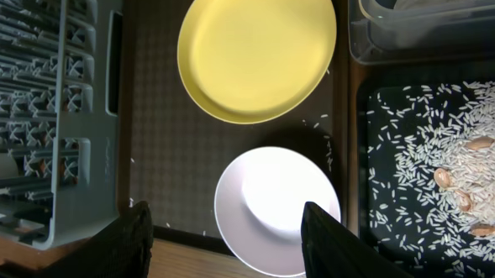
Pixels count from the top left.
Euclidean distance to the plate at (256, 41) from fingertips (millimeters) = 265
the white bowl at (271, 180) horizontal offset from tool tip (millimeters; count right as positive) = 52
axial distance tip to the white bowl (millimeters) = 175
the black tray at (386, 84) L/R of the fingertips = right
